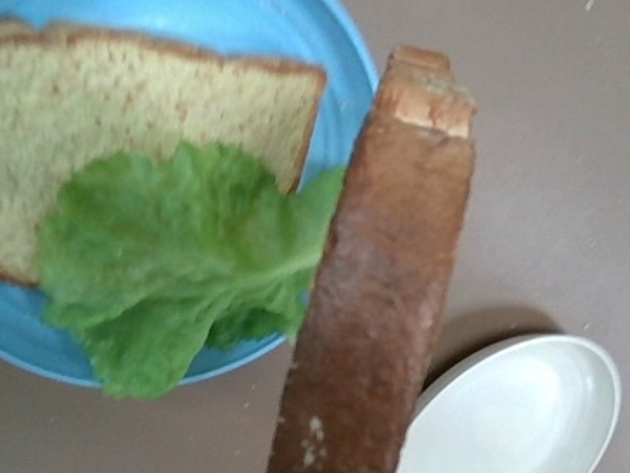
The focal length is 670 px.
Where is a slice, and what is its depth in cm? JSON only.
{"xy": [383, 274], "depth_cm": 9.6}
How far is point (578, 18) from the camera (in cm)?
35.1
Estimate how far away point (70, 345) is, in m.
0.304
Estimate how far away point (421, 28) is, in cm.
31.8
